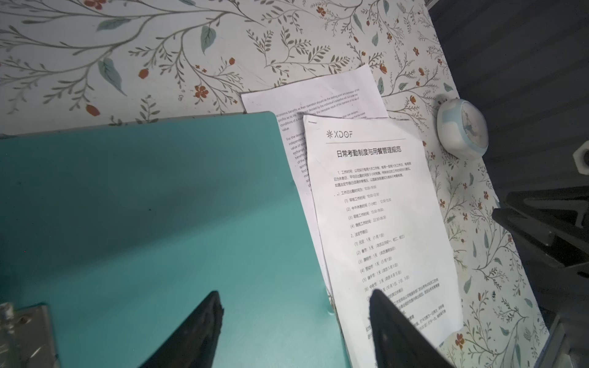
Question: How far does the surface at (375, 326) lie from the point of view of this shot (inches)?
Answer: 3.4

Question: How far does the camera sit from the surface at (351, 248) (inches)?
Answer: 9.6

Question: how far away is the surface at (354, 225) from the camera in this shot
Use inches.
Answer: 9.9

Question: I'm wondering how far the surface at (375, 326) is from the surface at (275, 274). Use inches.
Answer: 5.0

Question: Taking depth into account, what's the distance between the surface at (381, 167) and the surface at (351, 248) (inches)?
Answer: 4.7

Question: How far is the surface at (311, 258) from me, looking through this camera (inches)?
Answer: 8.6

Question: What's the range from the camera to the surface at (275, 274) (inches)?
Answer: 7.8

